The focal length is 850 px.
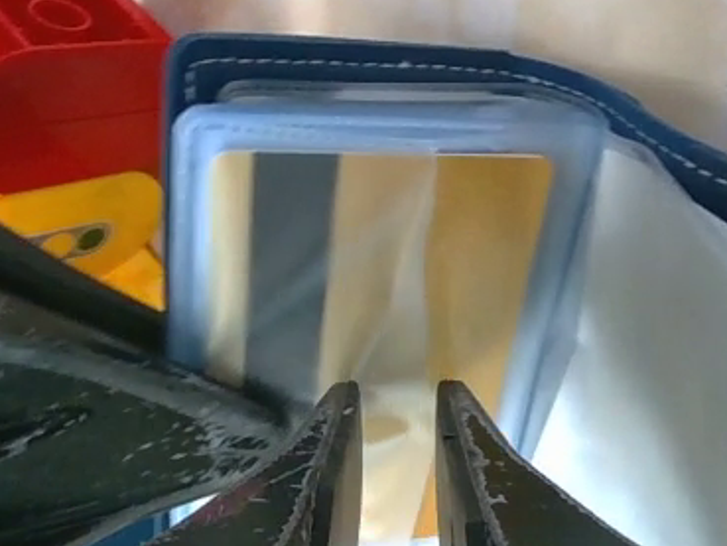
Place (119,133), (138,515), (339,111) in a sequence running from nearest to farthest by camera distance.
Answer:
(339,111) < (138,515) < (119,133)

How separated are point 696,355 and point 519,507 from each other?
45 mm

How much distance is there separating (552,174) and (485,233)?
0.55 inches

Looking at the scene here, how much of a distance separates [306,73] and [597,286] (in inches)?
2.25

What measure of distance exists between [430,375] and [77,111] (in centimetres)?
10.3

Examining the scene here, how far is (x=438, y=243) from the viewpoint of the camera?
0.135 metres

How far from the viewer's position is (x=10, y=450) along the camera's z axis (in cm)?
12.4

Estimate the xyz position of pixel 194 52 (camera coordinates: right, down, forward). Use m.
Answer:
(-0.024, -0.031, 0.122)

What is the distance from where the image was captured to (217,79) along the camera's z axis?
0.124 m

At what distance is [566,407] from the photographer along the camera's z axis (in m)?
0.152

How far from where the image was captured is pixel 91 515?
0.138 meters

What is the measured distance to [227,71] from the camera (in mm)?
124

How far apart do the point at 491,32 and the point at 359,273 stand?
5.5 centimetres

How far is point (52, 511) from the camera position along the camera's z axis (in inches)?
5.32

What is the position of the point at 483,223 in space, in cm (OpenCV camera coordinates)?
(1.9, -0.8, 13.4)

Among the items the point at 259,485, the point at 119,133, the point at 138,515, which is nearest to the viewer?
the point at 259,485

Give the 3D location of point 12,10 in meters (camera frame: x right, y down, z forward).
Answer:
(-0.075, -0.057, 0.189)

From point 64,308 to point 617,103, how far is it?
0.093 metres

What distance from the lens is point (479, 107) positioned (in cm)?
12.7

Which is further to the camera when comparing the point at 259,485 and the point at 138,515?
the point at 138,515

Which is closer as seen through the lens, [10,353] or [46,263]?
[10,353]

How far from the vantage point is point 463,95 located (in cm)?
13.0
